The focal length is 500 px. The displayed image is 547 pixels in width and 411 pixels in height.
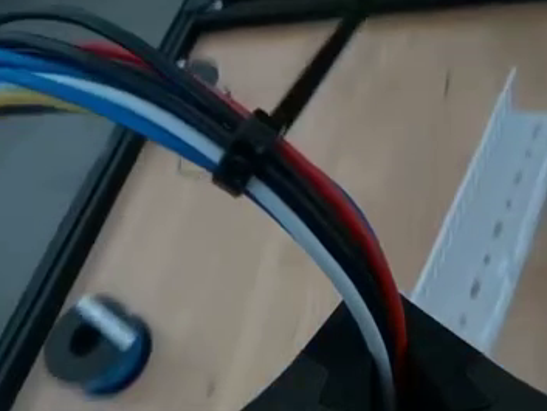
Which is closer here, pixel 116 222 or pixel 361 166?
pixel 361 166

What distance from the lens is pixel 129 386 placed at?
0.379 m

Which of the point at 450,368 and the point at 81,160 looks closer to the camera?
the point at 450,368

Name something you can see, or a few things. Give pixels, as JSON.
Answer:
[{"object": "cables", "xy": [298, 197]}, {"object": "black zip tie", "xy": [240, 160]}]

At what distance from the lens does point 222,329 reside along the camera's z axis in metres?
0.380

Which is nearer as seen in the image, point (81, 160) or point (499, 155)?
point (499, 155)

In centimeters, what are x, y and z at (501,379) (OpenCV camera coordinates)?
(3.1, 2.3, 6.3)

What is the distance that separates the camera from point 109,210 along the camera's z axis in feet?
1.625

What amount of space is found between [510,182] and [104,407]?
345 millimetres

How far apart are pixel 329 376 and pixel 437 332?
2.4 cm

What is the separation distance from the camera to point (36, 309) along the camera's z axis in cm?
42.8

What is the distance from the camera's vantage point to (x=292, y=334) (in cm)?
35.9

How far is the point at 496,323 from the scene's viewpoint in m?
0.309

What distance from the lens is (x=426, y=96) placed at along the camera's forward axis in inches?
17.66

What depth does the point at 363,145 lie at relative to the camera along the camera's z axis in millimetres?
440

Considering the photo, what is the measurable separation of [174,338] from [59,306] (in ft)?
0.382

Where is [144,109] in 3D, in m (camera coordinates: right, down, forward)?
(-0.018, -0.013, 0.073)

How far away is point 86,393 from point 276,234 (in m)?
0.186
